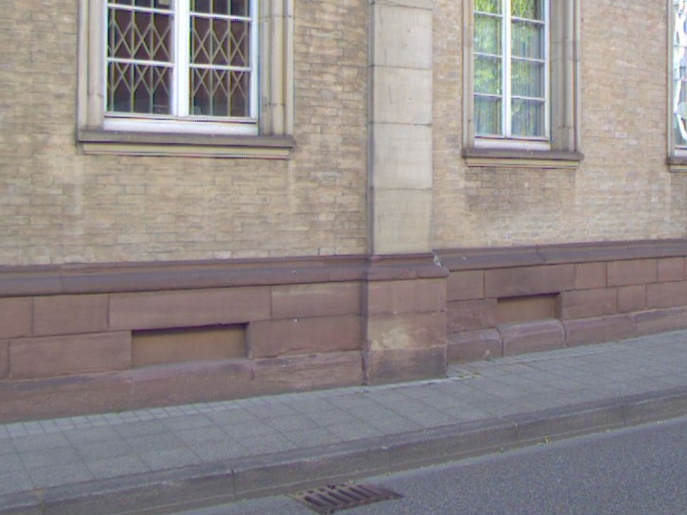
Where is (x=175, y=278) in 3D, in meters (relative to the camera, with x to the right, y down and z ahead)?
(-1.15, 0.13, 6.25)

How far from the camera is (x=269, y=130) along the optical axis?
6.58 metres

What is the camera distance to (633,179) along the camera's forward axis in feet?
30.4

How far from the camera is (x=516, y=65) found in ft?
28.4

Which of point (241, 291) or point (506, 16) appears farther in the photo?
point (506, 16)

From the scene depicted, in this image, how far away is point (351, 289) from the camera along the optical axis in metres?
6.87

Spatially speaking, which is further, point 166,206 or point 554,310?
point 554,310

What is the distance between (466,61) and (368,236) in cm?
194

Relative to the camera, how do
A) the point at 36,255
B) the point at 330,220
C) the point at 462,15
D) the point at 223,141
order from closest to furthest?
1. the point at 36,255
2. the point at 223,141
3. the point at 330,220
4. the point at 462,15

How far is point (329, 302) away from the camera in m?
6.79

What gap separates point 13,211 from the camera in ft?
19.2

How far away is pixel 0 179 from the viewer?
19.0 feet

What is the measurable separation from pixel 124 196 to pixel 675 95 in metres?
6.80

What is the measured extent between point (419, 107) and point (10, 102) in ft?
9.93

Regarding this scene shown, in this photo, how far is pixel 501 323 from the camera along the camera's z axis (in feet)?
26.6

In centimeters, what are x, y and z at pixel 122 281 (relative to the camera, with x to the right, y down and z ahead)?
(-147, 15, 610)

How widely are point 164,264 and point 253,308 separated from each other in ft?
2.33

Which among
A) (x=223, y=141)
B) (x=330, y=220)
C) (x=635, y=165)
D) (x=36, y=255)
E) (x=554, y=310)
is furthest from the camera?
(x=635, y=165)

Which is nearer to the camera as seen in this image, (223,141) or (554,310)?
(223,141)

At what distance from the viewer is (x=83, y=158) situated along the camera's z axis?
5997mm

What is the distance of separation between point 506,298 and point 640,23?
3297 mm

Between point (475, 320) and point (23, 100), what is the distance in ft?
13.5

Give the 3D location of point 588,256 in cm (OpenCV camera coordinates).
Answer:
(242, -1, 874)
